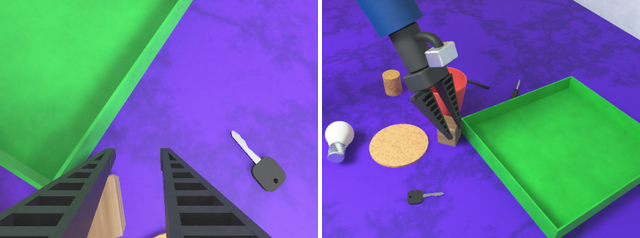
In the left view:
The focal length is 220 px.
Which lies nearer to the arm's fingertips, the key or the tray?
=> The key
